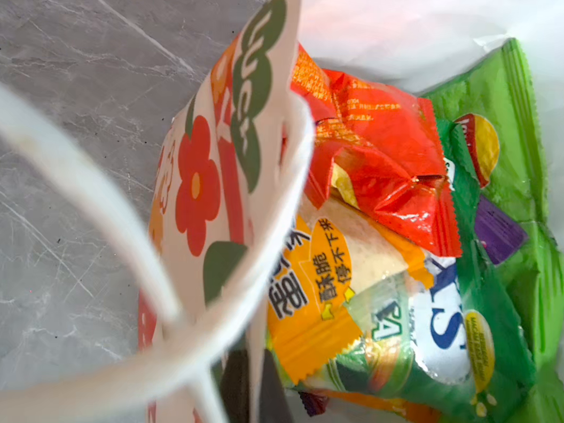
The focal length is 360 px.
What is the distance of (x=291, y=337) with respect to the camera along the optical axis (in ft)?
0.393

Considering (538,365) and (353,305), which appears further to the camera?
(538,365)

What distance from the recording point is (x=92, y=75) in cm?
34.6

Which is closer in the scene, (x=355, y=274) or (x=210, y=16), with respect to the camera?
(x=355, y=274)

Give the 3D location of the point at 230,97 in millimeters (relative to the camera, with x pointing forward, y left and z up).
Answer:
(100, 15, 31)

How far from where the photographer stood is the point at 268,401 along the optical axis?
7.9 cm

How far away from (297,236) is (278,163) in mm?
53

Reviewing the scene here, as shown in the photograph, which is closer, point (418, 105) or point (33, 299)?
point (418, 105)

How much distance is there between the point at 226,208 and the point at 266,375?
43 millimetres

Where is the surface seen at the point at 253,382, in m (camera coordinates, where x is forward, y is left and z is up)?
(0.084, 0.007, -0.035)

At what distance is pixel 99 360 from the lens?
0.312m

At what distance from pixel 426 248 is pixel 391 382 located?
52mm

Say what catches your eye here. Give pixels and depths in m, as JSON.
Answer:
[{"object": "orange packet", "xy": [311, 295], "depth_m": 0.124}]

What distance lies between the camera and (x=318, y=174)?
0.461ft

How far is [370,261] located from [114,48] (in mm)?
350

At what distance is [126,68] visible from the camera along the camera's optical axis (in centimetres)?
35.3

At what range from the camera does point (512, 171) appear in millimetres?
177

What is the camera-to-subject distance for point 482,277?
0.166m
